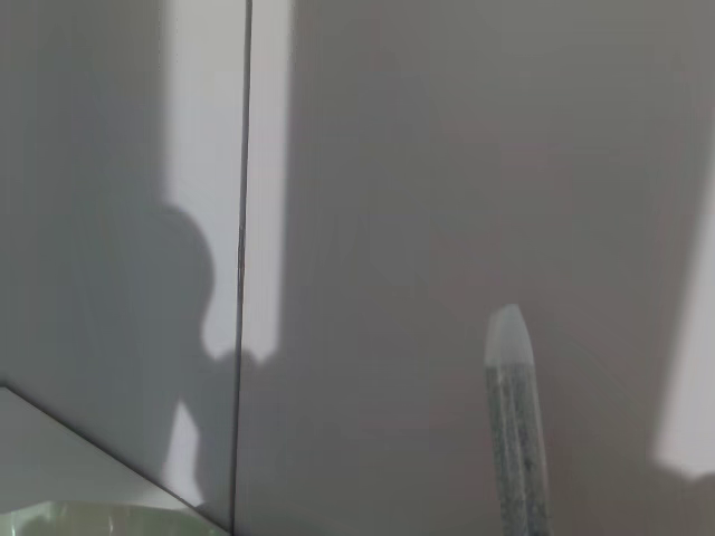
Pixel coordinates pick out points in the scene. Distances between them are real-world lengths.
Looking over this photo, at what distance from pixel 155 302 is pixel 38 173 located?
0.172 m

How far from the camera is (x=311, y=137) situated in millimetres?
364

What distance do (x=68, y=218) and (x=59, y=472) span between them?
0.637 ft

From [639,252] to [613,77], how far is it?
69mm

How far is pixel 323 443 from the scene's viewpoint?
1.289ft

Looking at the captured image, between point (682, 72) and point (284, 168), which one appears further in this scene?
point (284, 168)

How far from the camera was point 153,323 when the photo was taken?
0.483m

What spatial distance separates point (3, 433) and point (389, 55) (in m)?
0.459

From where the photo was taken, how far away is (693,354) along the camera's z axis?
261mm

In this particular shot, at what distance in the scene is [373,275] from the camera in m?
0.352

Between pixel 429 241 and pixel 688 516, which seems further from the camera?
pixel 429 241

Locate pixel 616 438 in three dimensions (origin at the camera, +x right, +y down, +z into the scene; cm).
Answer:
(10.5, 7.0, 28.4)

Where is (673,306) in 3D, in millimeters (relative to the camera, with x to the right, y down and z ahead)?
(119, 14, 263)

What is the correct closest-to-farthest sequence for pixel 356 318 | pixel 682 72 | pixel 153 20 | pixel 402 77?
pixel 682 72 → pixel 402 77 → pixel 356 318 → pixel 153 20

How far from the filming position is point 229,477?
453mm

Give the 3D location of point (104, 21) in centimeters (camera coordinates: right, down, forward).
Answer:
(-17.8, -16.9, 46.6)

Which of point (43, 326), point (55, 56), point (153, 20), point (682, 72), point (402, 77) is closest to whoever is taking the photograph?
point (682, 72)

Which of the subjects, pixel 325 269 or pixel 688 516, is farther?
pixel 325 269

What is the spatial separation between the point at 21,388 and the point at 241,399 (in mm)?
311

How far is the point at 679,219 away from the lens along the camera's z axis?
0.845ft

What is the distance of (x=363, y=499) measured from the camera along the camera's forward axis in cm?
37.9

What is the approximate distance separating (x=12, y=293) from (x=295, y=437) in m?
0.353

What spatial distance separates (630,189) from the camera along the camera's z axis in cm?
26.7
